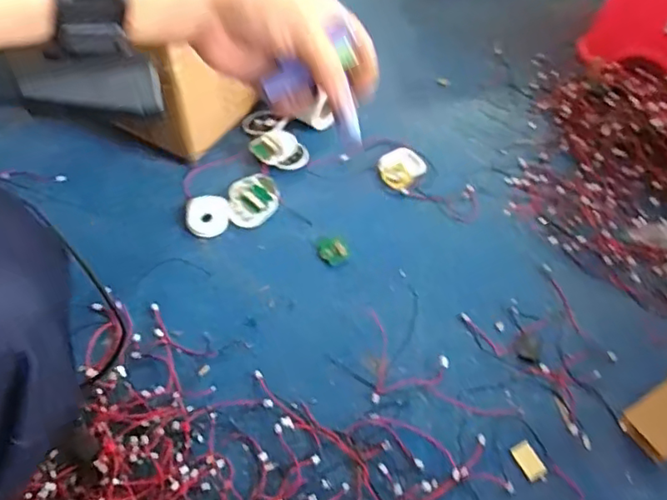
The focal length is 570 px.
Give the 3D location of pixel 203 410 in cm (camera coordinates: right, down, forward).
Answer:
(-12.8, 15.8, 56.3)

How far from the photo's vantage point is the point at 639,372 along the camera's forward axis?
2.000ft

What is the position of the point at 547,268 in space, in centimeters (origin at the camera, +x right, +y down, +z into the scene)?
(25.6, 2.2, 68.4)

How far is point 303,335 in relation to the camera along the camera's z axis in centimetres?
62.3

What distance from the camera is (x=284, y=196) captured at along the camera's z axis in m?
0.735

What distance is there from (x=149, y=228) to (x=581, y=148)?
58.7cm

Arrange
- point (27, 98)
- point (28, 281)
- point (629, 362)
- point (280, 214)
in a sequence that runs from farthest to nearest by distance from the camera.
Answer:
1. point (280, 214)
2. point (629, 362)
3. point (27, 98)
4. point (28, 281)

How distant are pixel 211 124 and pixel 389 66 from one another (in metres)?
0.307

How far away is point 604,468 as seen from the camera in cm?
54.8

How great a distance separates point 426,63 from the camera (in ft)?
2.972

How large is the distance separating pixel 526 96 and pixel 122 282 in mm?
634

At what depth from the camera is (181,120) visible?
0.702 m

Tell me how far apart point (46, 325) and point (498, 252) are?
1.810 feet

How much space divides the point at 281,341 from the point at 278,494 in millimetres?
158

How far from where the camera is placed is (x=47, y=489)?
1.632 ft

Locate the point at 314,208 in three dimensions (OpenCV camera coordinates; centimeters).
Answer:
(-2.4, -5.2, 71.9)

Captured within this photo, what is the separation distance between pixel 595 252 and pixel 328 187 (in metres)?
0.340

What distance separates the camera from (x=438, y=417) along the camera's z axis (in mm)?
571

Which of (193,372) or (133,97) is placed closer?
(133,97)

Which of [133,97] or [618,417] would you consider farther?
[618,417]

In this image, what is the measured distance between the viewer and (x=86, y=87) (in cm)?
29.4

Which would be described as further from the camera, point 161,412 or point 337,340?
point 337,340

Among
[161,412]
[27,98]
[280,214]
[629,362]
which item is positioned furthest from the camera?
[280,214]
